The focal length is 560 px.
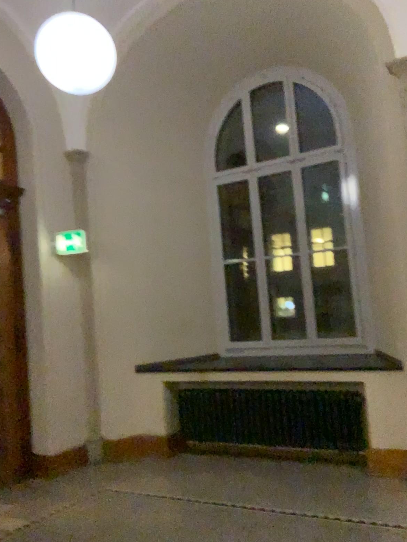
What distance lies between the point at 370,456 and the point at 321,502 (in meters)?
0.94

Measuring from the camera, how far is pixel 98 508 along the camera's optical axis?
13.9 feet

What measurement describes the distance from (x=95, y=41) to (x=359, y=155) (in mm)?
2393

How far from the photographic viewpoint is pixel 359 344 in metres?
4.94

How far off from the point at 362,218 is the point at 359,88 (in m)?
1.10

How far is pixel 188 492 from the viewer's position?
4379mm

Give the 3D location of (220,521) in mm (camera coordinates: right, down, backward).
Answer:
(112, 1697, -3804)

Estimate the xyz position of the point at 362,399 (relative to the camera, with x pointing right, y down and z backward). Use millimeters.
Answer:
(1380, 1113, -4813)

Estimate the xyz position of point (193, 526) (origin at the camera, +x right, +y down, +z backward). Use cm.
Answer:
(-6, 171, -376)

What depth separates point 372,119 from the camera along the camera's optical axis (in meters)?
4.47

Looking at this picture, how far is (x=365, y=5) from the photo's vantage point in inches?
169

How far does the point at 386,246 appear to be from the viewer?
454cm

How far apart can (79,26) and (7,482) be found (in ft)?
12.6

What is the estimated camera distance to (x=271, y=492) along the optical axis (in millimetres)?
4239

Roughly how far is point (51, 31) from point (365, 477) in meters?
3.96

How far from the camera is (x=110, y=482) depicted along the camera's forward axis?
4.79m

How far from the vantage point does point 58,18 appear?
11.3 feet
